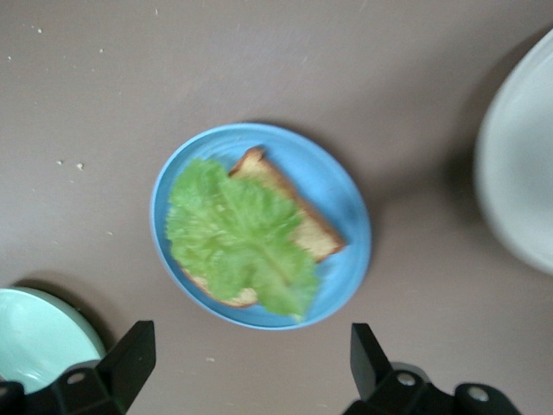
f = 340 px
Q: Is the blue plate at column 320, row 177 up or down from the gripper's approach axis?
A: The gripper should go up.
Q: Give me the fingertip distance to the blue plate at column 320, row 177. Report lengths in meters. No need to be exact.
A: The blue plate at column 320, row 177 is 0.14 m away.
